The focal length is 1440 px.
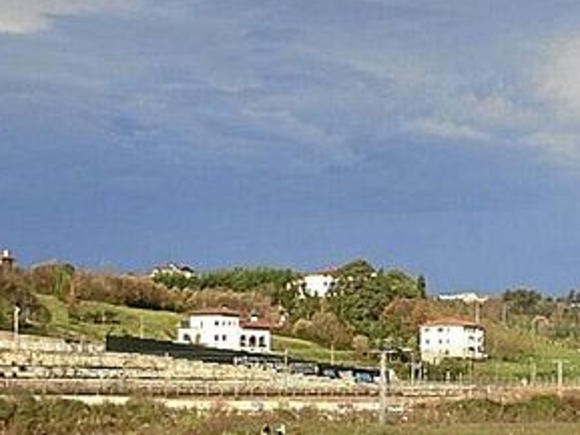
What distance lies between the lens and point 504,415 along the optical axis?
7617 cm

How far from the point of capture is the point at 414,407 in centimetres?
7981

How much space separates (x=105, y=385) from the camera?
79.5 metres

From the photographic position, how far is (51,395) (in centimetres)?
7460

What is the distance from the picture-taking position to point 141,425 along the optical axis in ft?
212

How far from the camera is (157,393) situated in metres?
79.7
